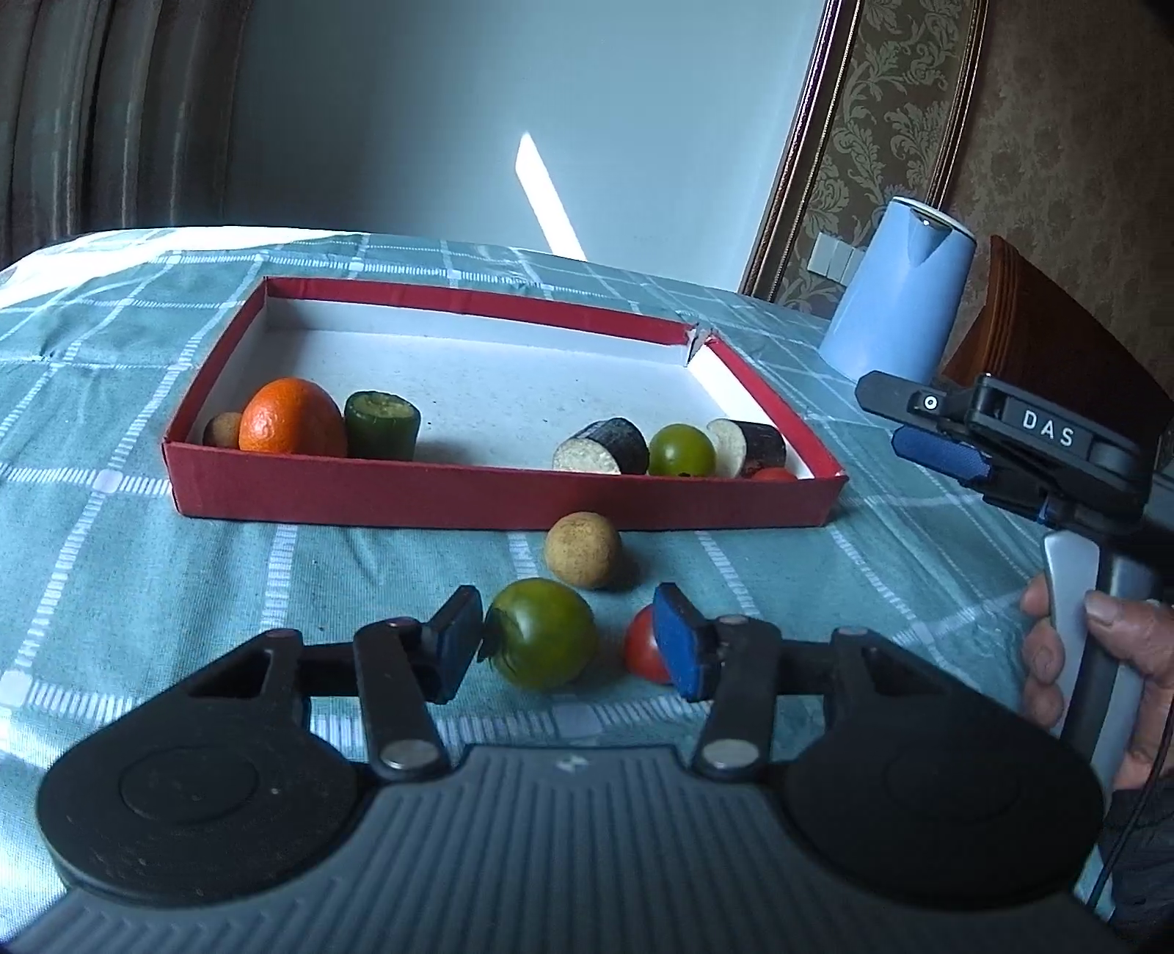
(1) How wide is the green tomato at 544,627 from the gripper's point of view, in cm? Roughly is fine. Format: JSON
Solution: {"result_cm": 3}
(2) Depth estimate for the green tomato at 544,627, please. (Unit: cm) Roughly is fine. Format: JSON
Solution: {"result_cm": 14}
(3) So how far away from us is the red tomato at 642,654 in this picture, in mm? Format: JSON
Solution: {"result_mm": 159}
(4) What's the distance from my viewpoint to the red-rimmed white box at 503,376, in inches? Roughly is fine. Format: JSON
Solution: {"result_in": 12}
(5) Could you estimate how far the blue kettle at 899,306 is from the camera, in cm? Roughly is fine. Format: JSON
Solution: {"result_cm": 50}
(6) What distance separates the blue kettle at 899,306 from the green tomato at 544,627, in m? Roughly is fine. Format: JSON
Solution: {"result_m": 0.55}
